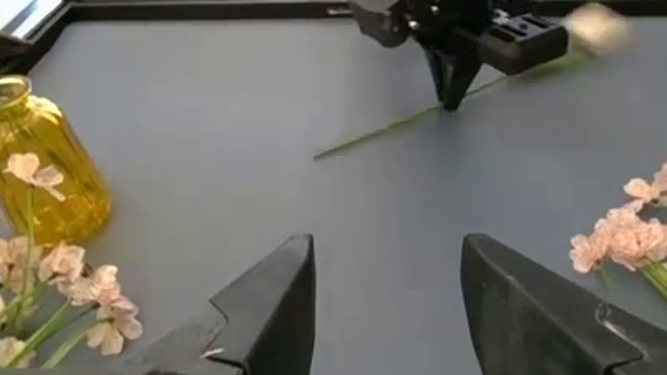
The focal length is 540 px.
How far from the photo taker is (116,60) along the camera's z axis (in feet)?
1.826

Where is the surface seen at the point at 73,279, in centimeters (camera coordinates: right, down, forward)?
(-14.8, 5.2, 30.9)

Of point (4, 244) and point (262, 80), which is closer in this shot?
point (4, 244)

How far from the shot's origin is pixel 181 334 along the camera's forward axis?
67 millimetres

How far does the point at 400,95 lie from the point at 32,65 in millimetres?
384

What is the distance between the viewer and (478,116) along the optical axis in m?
0.457

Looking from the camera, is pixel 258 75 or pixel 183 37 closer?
pixel 258 75

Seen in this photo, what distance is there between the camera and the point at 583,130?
17.17 inches

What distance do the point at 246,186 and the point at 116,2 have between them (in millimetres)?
364

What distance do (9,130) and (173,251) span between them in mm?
125

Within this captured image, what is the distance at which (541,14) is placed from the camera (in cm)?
58.4

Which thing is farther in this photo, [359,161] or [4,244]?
[359,161]

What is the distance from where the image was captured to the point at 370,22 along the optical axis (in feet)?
1.202

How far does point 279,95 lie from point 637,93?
0.321m

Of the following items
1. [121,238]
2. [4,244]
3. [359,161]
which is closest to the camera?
[4,244]

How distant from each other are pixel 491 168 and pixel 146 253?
25.8cm

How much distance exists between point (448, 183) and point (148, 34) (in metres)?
0.390

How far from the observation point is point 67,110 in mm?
496

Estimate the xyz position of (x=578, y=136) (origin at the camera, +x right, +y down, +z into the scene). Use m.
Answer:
(0.198, -0.041, 0.431)

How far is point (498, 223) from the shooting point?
1.211 feet

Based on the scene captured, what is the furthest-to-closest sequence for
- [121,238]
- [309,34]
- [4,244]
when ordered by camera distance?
[309,34]
[121,238]
[4,244]

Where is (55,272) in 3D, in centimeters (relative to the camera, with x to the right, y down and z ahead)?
(-16.4, 5.0, 31.8)

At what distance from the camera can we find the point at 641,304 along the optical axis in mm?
312
